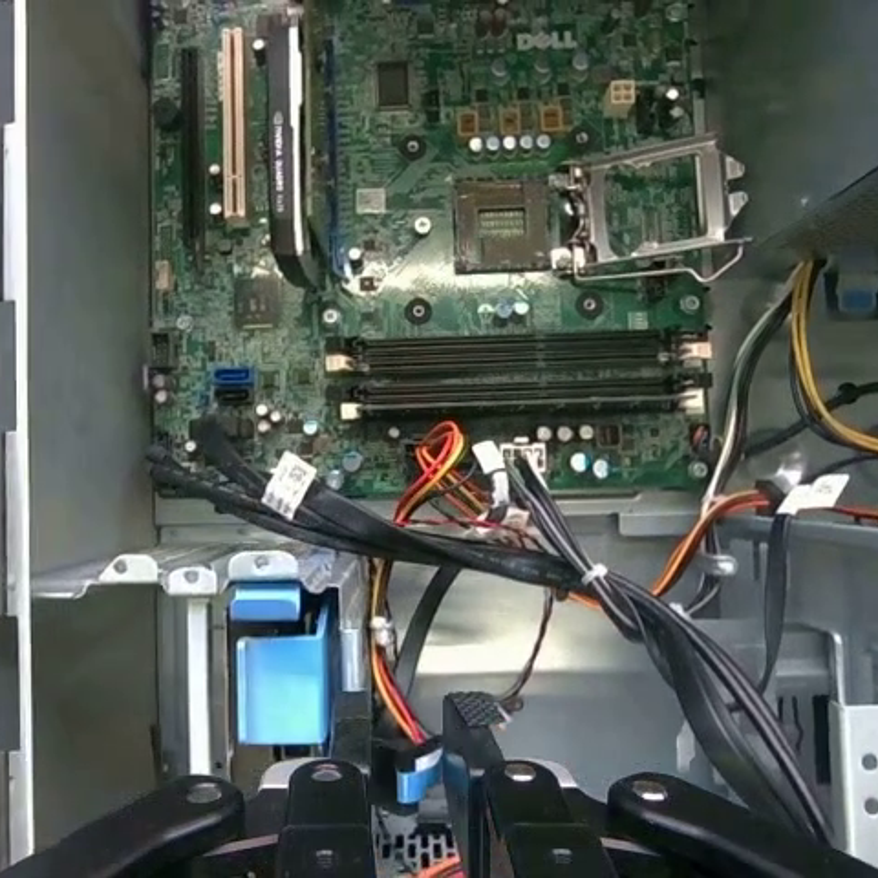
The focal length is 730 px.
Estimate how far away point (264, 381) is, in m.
0.323
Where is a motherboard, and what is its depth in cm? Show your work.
Location: (423, 202)
Edge pixels: (154, 248), (705, 248)
Size in pixels = 705 - 154 = 551 px
Actual size ~ 23.8 cm
Distance from the camera = focal length * actual size / size in pixels = 730 * 23.8 / 551 = 31.5 cm
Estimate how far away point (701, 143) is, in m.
0.297
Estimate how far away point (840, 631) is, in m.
0.223
